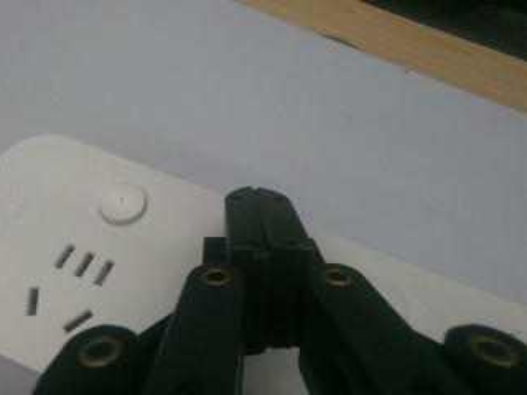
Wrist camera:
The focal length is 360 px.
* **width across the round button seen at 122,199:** 1.4 cm
